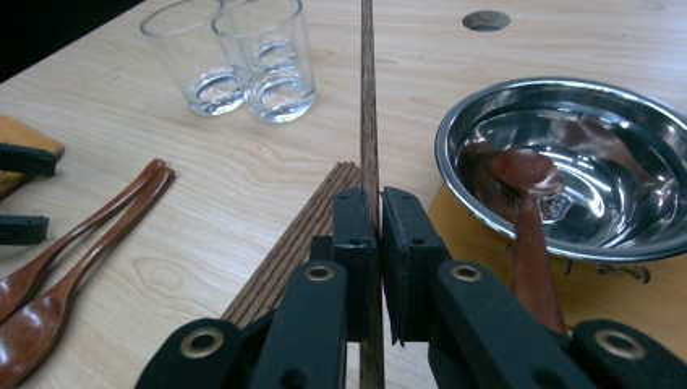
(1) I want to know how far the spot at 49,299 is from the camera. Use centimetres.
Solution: 21.7cm
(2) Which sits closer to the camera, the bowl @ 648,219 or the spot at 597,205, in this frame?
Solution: the bowl @ 648,219
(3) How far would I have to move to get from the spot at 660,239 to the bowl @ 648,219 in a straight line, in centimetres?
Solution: 3.1cm
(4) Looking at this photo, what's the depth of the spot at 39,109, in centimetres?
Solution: 40.3cm
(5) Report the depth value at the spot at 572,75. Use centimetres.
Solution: 30.2cm
